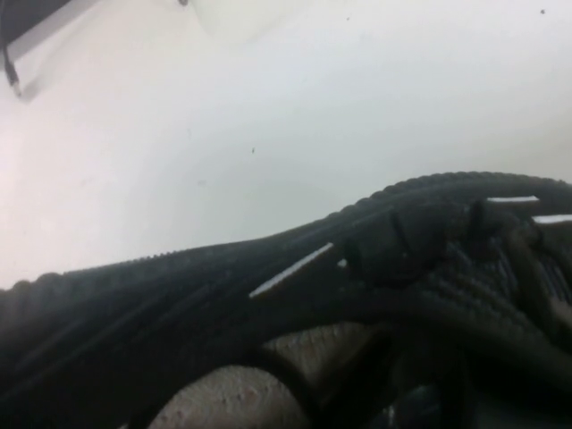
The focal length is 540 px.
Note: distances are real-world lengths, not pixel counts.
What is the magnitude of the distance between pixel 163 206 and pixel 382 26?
253 millimetres

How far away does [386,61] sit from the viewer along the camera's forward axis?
0.470 metres

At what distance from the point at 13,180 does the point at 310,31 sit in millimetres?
311

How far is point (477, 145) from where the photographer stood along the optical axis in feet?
1.345

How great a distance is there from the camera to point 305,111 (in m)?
0.469

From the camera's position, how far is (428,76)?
0.453m

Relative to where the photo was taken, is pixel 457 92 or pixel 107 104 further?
pixel 107 104

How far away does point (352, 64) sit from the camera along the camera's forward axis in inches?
18.76

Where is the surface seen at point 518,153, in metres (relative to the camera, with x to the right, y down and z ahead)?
(0.175, -0.049, 0.395)

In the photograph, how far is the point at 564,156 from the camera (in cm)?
38.3

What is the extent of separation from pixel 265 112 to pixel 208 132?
0.055 m

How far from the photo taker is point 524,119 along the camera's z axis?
405 mm

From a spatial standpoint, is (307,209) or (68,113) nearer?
(307,209)

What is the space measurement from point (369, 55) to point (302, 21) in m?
0.078

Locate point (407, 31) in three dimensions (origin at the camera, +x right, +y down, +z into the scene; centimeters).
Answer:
(11.4, -16.6, 47.6)

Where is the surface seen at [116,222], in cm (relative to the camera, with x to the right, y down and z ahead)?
(-14.0, 0.2, 46.7)

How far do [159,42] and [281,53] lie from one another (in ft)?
0.439

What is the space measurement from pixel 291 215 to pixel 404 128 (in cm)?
11.7

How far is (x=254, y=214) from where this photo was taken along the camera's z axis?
1.431 feet

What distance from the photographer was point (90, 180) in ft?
1.597
